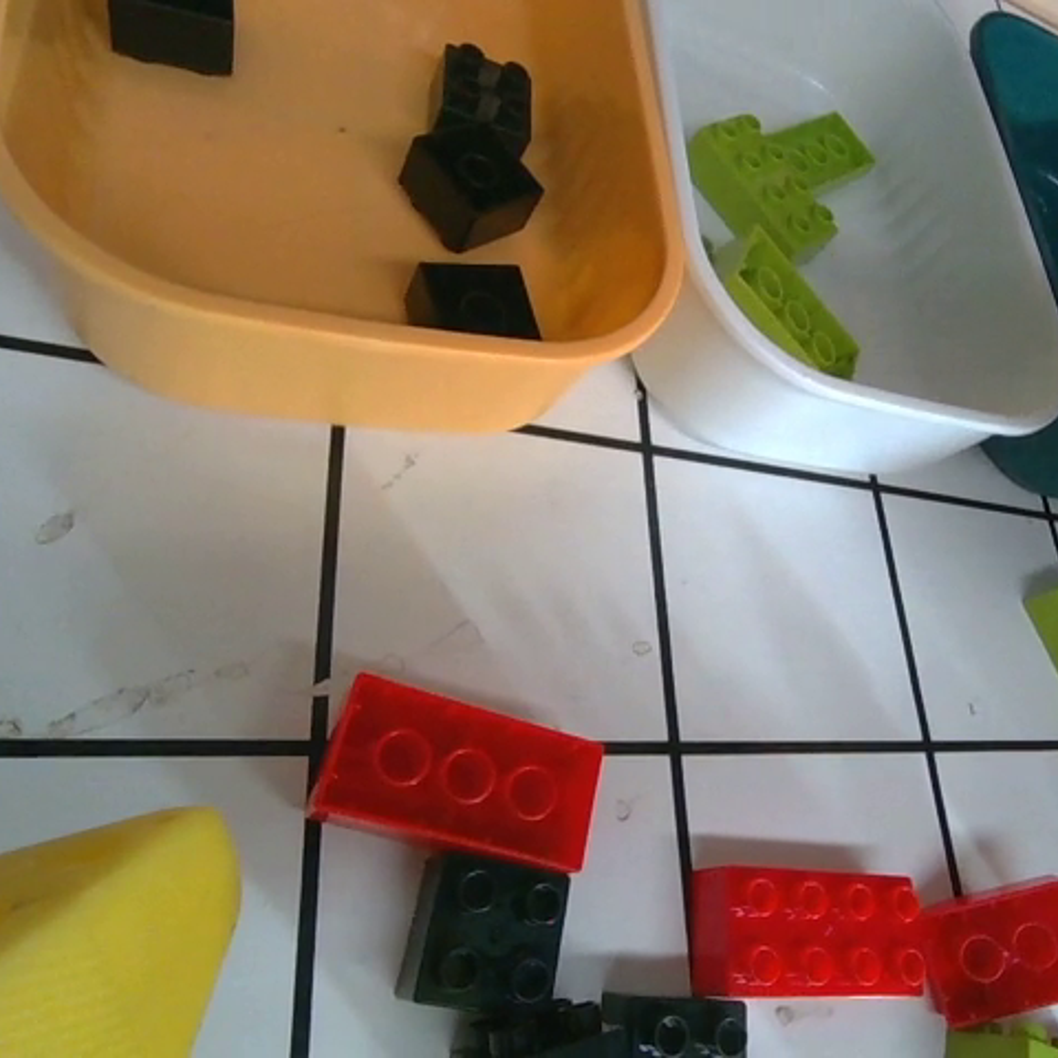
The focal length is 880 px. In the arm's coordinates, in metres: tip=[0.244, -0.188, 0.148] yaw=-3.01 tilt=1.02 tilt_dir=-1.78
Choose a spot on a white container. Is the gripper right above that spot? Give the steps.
White container: at (931, 274)
Where the gripper would land: (375, 916)
Error right in the picture: about 0.192 m
Error up in the picture: about 0.257 m
Picture right, in the arm's axes = (cos(yaw), sin(yaw)) = (cos(-3.01), sin(-3.01)) = (-0.991, -0.131)
Picture up, in the arm's axes = (-sin(yaw), cos(yaw)) = (0.131, -0.991)
Move = error right * picture right + error up * picture up = 0.192 * (-0.991, -0.131) + 0.257 * (0.131, -0.991) = (-0.157, -0.280) m
Target = tip + move = (0.244, -0.188) + (-0.157, -0.280) = (0.087, -0.468) m
Length of the move = sqrt((-0.157)^2 + (-0.280)^2) = 0.321 m
Lined up (within 0.02 m)? 0.321 >= 0.02, so no
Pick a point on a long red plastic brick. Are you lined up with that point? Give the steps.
Long red plastic brick: at (430, 770)
Where the gripper would land: (375, 916)
Error right in the picture: about 0.004 m
Error up in the picture: about 0.031 m
Picture right, in the arm's axes = (cos(yaw), sin(yaw)) = (cos(-3.01), sin(-3.01)) = (-0.991, -0.131)
Picture up, in the arm's axes = (-sin(yaw), cos(yaw)) = (0.131, -0.991)
Move = error right * picture right + error up * picture up = 0.004 * (-0.991, -0.131) + 0.031 * (0.131, -0.991) = (0.000, -0.031) m
Target = tip + move = (0.244, -0.188) + (0.000, -0.031) = (0.244, -0.219) m
Length of the move = sqrt(0.000^2 + (-0.031)^2) = 0.031 m
Lined up (within 0.02 m)? 0.031 >= 0.02, so no
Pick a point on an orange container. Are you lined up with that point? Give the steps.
Orange container: at (236, 236)
Where the gripper would land: (375, 916)
Error right in the picture: about -0.066 m
Error up in the picture: about 0.179 m
Picture right, in the arm's axes = (cos(yaw), sin(yaw)) = (cos(-3.01), sin(-3.01)) = (-0.991, -0.131)
Picture up, in the arm's axes = (-sin(yaw), cos(yaw)) = (0.131, -0.991)
Move = error right * picture right + error up * picture up = -0.066 * (-0.991, -0.131) + 0.179 * (0.131, -0.991) = (0.089, -0.169) m
Target = tip + move = (0.244, -0.188) + (0.089, -0.169) = (0.333, -0.357) m
Length of the move = sqrt(0.089^2 + (-0.169)^2) = 0.191 m
Lined up (within 0.02 m)? 0.191 >= 0.02, so no
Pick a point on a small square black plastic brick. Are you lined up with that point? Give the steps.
Small square black plastic brick: at (186, 34)
Where the gripper would land: (375, 916)
Error right in the picture: about -0.093 m
Error up in the picture: about 0.233 m
Picture right, in the arm's axes = (cos(yaw), sin(yaw)) = (cos(-3.01), sin(-3.01)) = (-0.991, -0.131)
Picture up, in the arm's axes = (-sin(yaw), cos(yaw)) = (0.131, -0.991)
Move = error right * picture right + error up * picture up = -0.093 * (-0.991, -0.131) + 0.233 * (0.131, -0.991) = (0.123, -0.219) m
Target = tip + move = (0.244, -0.188) + (0.123, -0.219) = (0.367, -0.407) m
Length of the move = sqrt(0.123^2 + (-0.219)^2) = 0.251 m
Lined up (within 0.02 m)? 0.251 >= 0.02, so no
